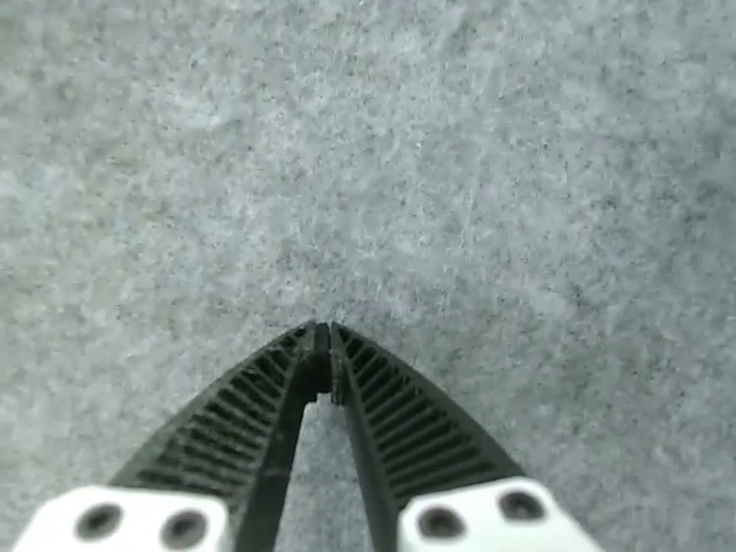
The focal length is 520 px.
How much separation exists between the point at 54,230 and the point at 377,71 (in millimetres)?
96

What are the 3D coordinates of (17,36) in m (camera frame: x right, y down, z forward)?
(-0.092, -0.062, 0.139)

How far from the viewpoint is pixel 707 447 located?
144 mm

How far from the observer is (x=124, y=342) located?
13.6 centimetres

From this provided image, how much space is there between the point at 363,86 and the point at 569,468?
0.384ft

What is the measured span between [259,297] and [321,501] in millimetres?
56

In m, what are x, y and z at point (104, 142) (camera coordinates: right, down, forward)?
(-0.068, -0.034, 0.139)

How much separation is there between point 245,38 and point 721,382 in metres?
0.16

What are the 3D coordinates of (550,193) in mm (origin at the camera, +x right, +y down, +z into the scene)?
(52, -21, 144)

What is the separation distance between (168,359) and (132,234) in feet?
0.11

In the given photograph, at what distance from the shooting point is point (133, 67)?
0.14m

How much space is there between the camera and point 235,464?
0.287 feet

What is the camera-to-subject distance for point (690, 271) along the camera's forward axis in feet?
0.48

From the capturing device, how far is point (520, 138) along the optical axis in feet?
0.47

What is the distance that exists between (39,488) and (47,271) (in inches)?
2.18

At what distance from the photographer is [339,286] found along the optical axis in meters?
0.14

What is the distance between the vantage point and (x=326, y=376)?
0.13 m

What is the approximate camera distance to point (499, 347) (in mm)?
141
